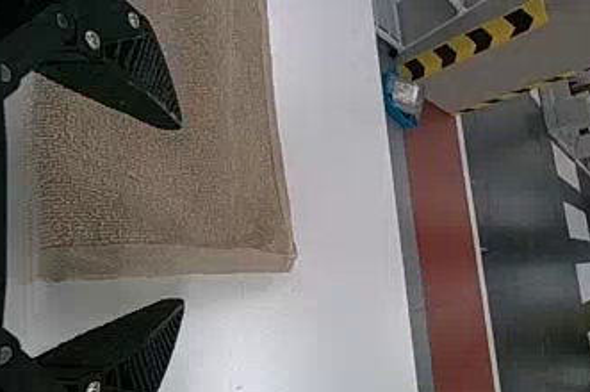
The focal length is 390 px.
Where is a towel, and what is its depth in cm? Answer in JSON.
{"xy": [168, 179], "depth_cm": 23.0}
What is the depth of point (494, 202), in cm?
330.1
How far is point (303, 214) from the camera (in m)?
0.32
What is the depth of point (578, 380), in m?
4.51
